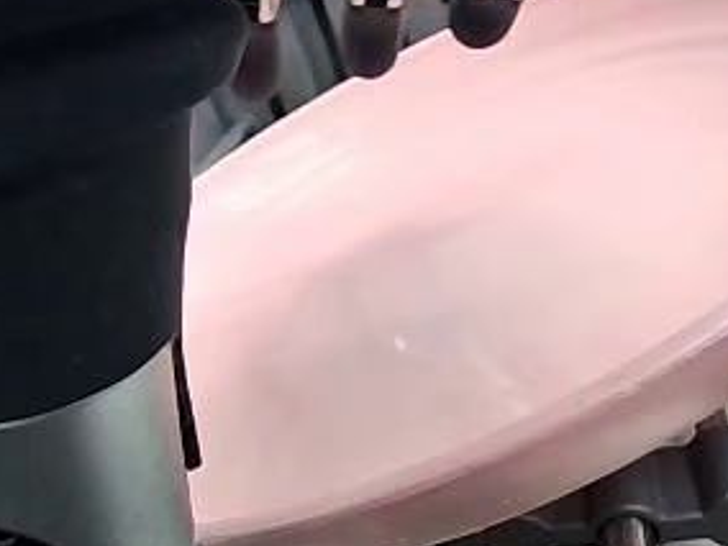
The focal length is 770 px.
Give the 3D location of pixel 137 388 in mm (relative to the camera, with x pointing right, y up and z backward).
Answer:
(-18, -9, -59)

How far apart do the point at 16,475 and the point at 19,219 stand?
21 millimetres

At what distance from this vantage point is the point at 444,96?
256mm

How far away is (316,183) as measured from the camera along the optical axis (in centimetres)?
25.8

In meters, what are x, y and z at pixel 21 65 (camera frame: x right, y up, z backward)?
(-0.020, 0.012, -0.043)

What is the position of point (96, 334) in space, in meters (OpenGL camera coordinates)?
(-0.019, -0.004, -0.054)

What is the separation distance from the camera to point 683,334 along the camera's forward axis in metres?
0.086

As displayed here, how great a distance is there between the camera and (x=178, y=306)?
0.061 m

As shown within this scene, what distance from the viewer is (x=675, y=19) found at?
0.651 feet

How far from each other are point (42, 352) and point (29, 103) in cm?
1.8

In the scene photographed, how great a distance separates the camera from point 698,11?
193mm

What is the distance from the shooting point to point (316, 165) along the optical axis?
264 millimetres

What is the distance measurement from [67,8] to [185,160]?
1.5 centimetres

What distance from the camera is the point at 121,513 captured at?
0.202 ft

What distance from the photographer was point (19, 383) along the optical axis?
53mm
